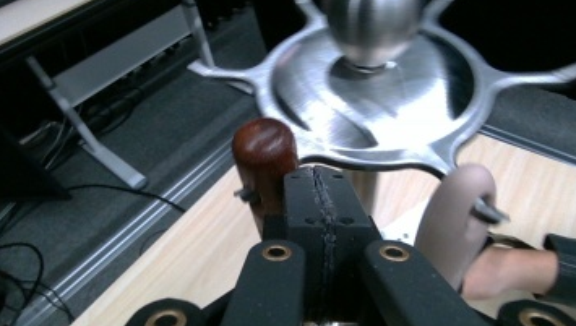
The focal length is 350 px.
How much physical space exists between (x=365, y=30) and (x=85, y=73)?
5.703 feet

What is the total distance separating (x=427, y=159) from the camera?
11.4 centimetres

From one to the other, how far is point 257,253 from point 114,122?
2009 millimetres

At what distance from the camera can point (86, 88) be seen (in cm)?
157.3

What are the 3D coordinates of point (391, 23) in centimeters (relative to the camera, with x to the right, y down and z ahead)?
(3.1, -4.2, 10.7)

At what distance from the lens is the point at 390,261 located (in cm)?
6.8

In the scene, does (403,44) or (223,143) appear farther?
(223,143)

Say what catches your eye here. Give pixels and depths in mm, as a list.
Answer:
- disc [375,101]: 130 mm

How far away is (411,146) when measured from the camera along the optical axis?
4.62 inches

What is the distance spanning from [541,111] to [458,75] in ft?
5.377

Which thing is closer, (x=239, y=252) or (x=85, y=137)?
(x=239, y=252)

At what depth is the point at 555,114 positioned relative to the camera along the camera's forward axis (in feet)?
4.669

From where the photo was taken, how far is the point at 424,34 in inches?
5.67

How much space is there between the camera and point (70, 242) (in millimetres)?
1400

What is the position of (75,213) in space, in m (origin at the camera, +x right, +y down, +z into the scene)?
(-0.918, 0.217, 1.491)

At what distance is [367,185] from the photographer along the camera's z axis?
171 mm

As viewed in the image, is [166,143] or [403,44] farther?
[166,143]

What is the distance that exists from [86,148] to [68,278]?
679mm
